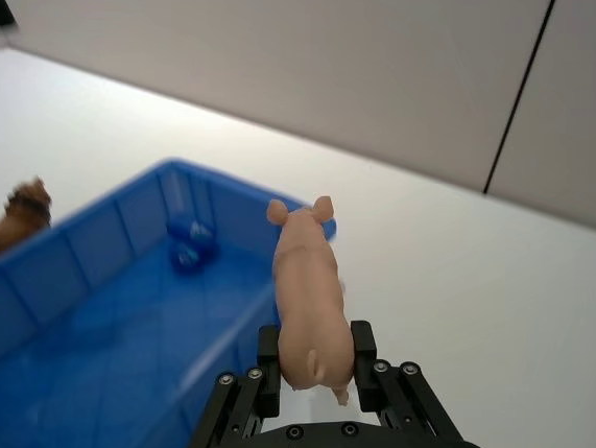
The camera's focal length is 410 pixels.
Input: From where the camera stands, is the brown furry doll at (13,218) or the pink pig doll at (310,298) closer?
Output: pink pig doll
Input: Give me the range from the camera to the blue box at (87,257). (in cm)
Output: 32.9
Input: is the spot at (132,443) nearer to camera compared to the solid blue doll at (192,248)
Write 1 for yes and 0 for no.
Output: 1
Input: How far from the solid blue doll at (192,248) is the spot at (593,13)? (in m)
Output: 0.388
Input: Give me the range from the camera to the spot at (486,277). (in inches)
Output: 14.4
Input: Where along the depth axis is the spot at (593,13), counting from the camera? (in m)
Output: 0.339
